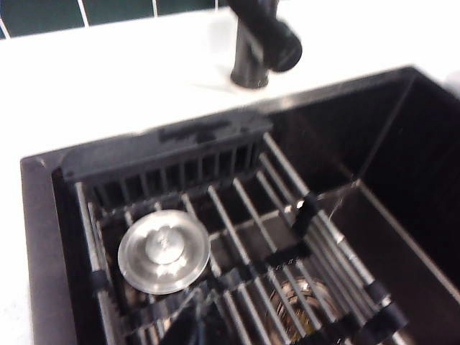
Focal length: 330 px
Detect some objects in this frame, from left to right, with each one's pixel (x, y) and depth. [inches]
1. round metal lid: [164, 251]; 12.0 in
2. black faucet: [264, 42]; 12.0 in
3. metal dish drying rack: [297, 279]; 12.9 in
4. metal sink drain: [305, 289]; 12.6 in
5. black kitchen sink: [379, 154]; 20.6 in

